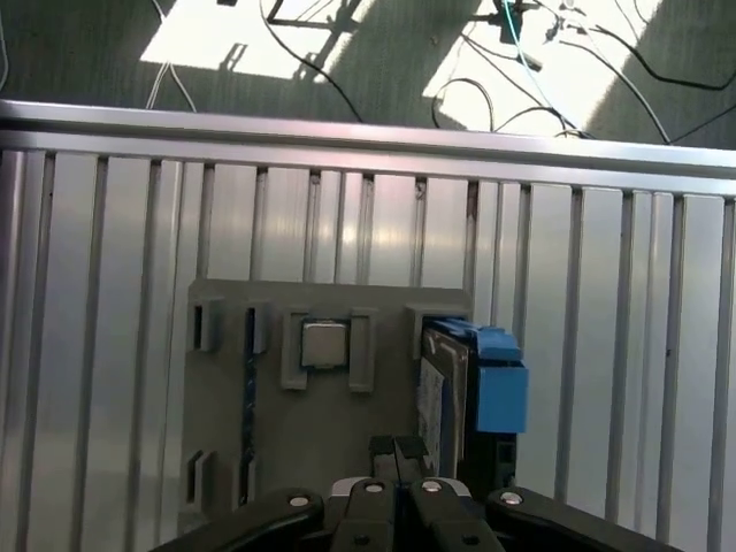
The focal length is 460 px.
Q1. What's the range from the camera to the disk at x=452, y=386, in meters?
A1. It's 0.205 m away.

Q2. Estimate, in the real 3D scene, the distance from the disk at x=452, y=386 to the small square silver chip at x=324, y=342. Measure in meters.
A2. Close to 0.136 m.

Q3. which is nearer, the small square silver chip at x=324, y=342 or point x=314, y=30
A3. That's the small square silver chip at x=324, y=342.

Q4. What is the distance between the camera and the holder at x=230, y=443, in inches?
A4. About 12.9 in.

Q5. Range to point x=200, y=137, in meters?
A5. About 0.346 m.

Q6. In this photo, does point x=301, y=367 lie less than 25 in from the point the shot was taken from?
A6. Yes

